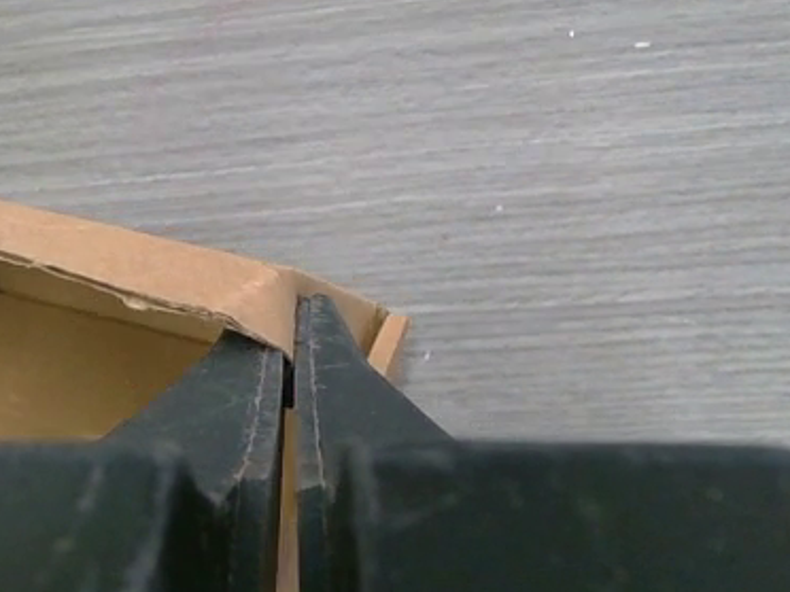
required lateral move for the brown paper box @ (15, 321):
Left.
fingers to the brown paper box @ (15, 321) forward along the tool axis:
46 mm.
